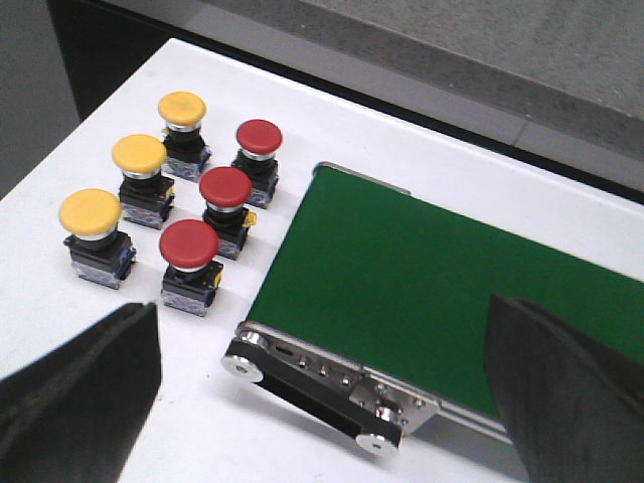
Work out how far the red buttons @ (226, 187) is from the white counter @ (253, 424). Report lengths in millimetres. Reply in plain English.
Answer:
The actual distance between the red buttons @ (226, 187) and the white counter @ (253, 424) is close to 165 millimetres.
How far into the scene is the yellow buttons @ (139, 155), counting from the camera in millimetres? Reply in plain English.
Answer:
The estimated depth of the yellow buttons @ (139, 155) from the camera is 363 millimetres.
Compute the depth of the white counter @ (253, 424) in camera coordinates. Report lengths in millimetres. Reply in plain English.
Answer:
From the viewpoint of this photo, the white counter @ (253, 424) is 335 millimetres away.
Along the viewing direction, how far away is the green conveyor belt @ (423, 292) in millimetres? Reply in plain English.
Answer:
The green conveyor belt @ (423, 292) appears at a camera distance of 341 millimetres.
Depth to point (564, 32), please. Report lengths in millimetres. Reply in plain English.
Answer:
The distance between the lens and point (564, 32) is 550 millimetres.
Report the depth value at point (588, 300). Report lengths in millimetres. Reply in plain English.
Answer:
The z-distance from the camera to point (588, 300) is 361 millimetres.
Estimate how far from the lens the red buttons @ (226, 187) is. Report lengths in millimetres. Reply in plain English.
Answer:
The scene depth at the red buttons @ (226, 187) is 359 millimetres.
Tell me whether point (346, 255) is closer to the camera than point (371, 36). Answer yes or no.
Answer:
Yes.
